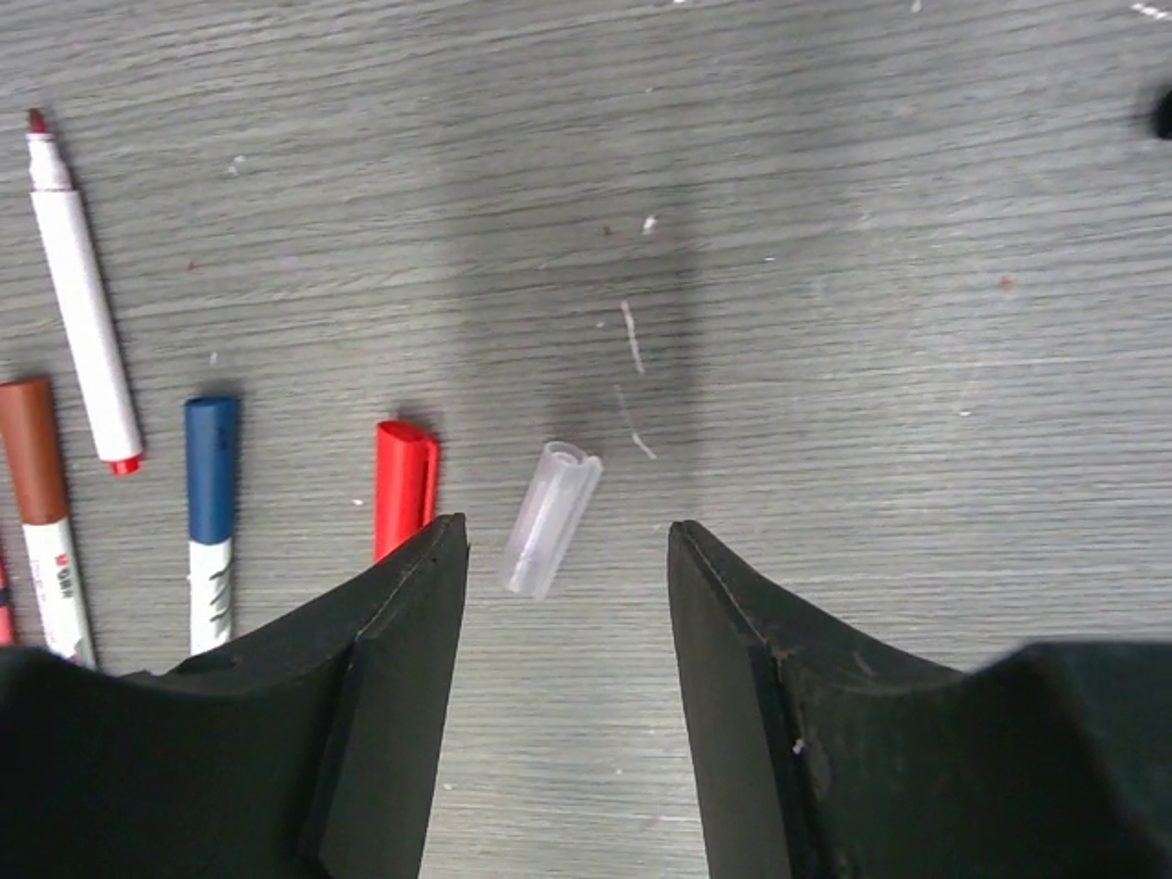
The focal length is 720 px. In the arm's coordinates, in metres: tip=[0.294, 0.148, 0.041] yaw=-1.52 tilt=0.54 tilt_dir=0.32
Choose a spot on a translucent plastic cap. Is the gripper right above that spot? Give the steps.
Translucent plastic cap: pixel (568, 475)
Spot straight below the gripper: (587, 477)
Offset right in the picture ≈ -0.005 m
Offset up in the picture ≈ 0.000 m
Picture right, in the arm's axes = (cos(yaw), sin(yaw)) = (cos(-1.52), sin(-1.52)) = (0.051, -0.999)
Picture up, in the arm's axes = (-sin(yaw), cos(yaw)) = (0.999, 0.051)
Move = offset right * picture right + offset up * picture up = -0.005 * (0.051, -0.999) + 0.000 * (0.999, 0.051) = (0.000, 0.005) m
New position = tip + move = (0.294, 0.148) + (0.000, 0.005) = (0.294, 0.153) m
Distance to move = sqrt(0.000^2 + 0.005^2) = 0.005 m
Lined up (within 0.02 m)? 0.005 < 0.02, so yes
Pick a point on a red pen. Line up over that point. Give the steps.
Red pen: pixel (405, 447)
Spot straight below the gripper: (587, 477)
Offset right in the picture ≈ -0.042 m
Offset up in the picture ≈ 0.009 m
Picture right, in the arm's axes = (cos(yaw), sin(yaw)) = (cos(-1.52), sin(-1.52)) = (0.051, -0.999)
Picture up, in the arm's axes = (-sin(yaw), cos(yaw)) = (0.999, 0.051)
Move = offset right * picture right + offset up * picture up = -0.042 * (0.051, -0.999) + 0.009 * (0.999, 0.051) = (0.007, 0.042) m
New position = tip + move = (0.294, 0.148) + (0.007, 0.042) = (0.301, 0.190) m
Distance to move = sqrt(0.007^2 + 0.042^2) = 0.043 m
Lined up to begin with (within 0.02 m)? 0.043 >= 0.02, so no
